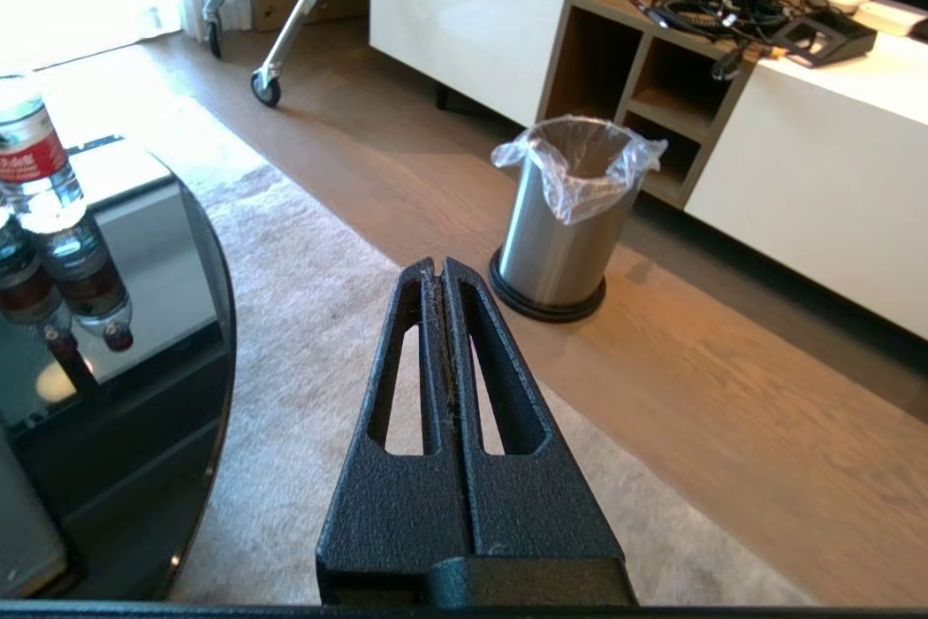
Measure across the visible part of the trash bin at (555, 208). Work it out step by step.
Actual size ≈ 36.4 cm
Endpoints: (515, 310), (592, 118)
Apparent size = √((592 − 515)² + (310 − 118)²) = 207 px
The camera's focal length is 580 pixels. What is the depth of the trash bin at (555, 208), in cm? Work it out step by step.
Distance = focal length × actual size / apparent size = 580 × 36.4 / 207 = 102.0 cm
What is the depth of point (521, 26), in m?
1.23
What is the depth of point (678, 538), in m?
0.81
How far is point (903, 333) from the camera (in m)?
1.08
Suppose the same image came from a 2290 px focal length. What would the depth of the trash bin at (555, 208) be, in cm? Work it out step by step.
Distance = focal length × actual size / apparent size = 2290 × 36.4 / 207 = 402.7 cm
